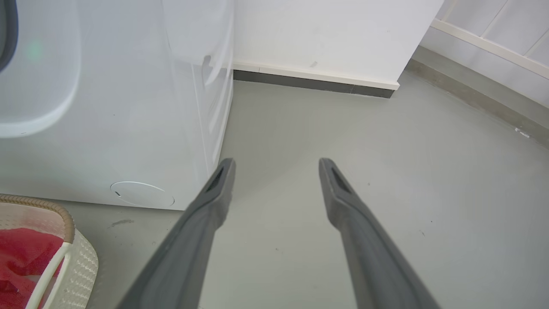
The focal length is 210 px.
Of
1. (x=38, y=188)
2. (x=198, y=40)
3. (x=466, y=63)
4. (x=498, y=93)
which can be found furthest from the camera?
(x=466, y=63)

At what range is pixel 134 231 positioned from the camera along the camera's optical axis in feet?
1.430

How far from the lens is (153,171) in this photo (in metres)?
0.339

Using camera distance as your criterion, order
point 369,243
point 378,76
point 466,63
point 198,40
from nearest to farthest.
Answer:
point 369,243 → point 198,40 → point 378,76 → point 466,63

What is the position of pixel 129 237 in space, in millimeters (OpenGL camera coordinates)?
(-297, -178, -427)

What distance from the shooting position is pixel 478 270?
471mm

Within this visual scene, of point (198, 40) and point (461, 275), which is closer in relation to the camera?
point (198, 40)

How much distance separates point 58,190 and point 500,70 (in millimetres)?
1781

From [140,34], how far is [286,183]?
0.456 m

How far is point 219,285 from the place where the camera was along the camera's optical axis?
15.62 inches

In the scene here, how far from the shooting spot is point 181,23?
0.703 feet

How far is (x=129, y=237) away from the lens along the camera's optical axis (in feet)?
1.401

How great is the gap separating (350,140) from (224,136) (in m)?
0.415

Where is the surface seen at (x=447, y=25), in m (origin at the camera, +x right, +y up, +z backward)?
(0.918, 0.665, -1.076)

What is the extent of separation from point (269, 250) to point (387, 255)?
0.429 m

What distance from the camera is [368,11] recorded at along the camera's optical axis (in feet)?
2.200

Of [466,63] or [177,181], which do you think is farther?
[466,63]

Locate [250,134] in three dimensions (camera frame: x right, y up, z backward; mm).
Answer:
(-74, 54, -671)

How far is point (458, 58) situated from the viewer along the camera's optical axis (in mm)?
1130

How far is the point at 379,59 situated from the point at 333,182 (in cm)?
85.8

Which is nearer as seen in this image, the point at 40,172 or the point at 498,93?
the point at 40,172

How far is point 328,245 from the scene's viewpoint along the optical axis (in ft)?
1.553

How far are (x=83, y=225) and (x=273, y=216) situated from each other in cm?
40.4
